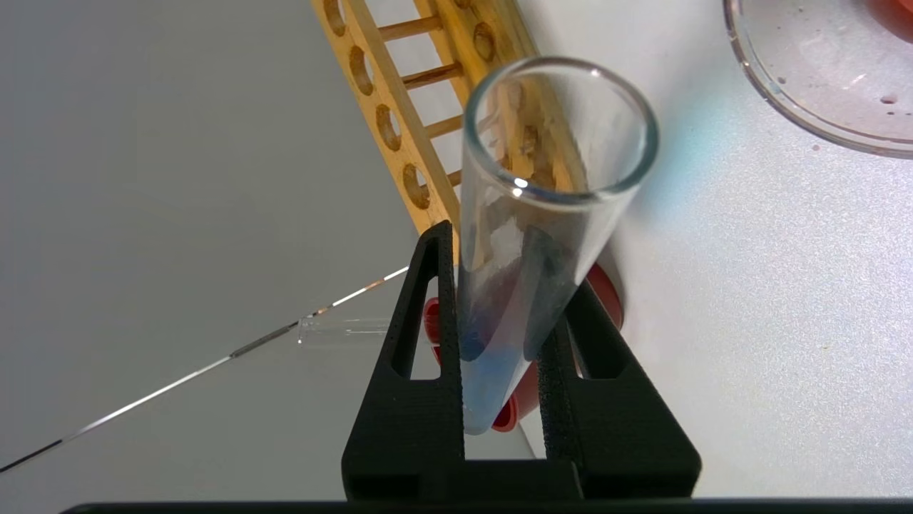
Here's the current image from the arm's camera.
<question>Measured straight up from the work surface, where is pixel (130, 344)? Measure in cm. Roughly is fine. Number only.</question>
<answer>25</answer>
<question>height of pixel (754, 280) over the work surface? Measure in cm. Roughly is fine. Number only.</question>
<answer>0</answer>
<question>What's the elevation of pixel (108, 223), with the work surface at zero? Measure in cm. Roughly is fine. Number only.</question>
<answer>23</answer>
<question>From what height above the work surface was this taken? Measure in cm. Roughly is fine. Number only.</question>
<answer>17</answer>
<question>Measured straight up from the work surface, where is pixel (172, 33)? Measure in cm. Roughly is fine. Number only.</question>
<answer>13</answer>
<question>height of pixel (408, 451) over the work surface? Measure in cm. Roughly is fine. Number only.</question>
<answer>16</answer>
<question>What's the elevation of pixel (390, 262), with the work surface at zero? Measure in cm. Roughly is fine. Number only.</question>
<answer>5</answer>
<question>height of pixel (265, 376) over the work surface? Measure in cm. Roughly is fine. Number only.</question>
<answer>18</answer>
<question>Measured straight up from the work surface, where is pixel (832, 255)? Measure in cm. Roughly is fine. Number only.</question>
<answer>0</answer>
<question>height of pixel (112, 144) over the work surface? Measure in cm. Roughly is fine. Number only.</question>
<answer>21</answer>
